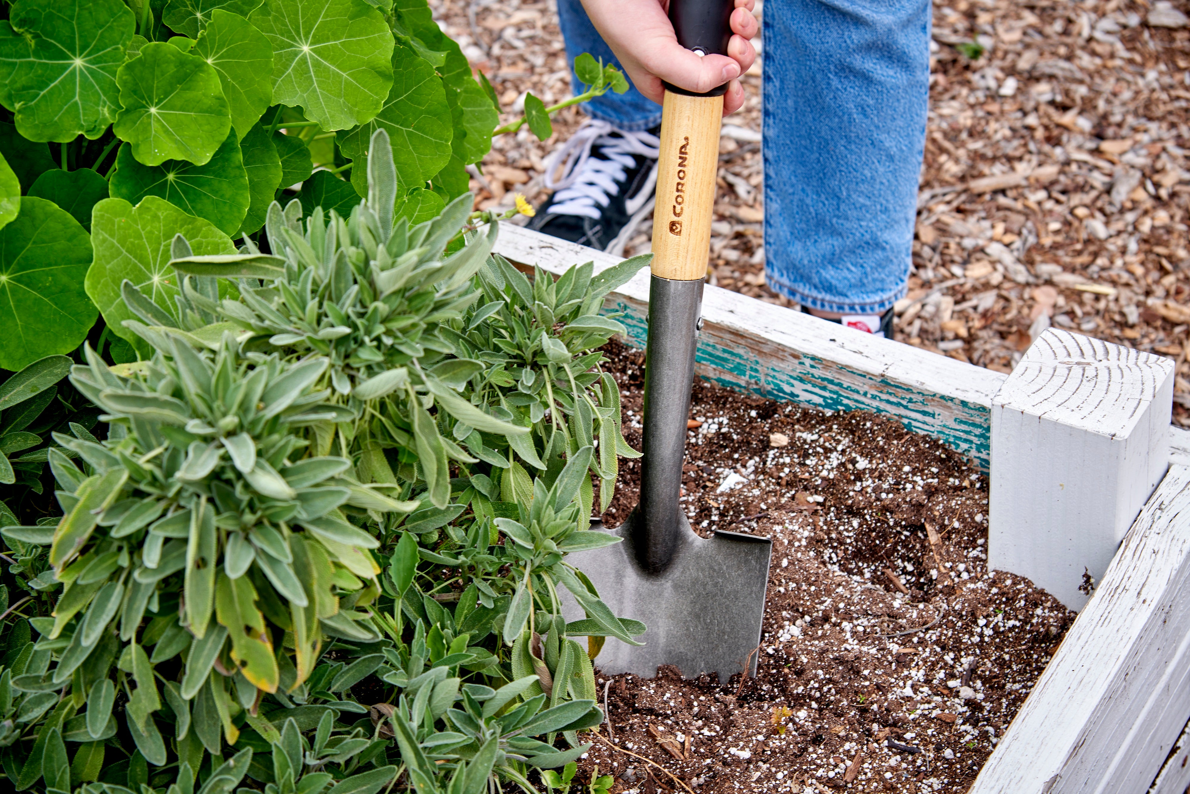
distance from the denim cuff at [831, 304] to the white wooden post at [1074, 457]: 37.9cm.
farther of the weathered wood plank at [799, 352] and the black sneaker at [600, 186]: The black sneaker.
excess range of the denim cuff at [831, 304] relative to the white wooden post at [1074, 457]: 33.7cm.
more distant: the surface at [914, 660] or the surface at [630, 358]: The surface at [630, 358].
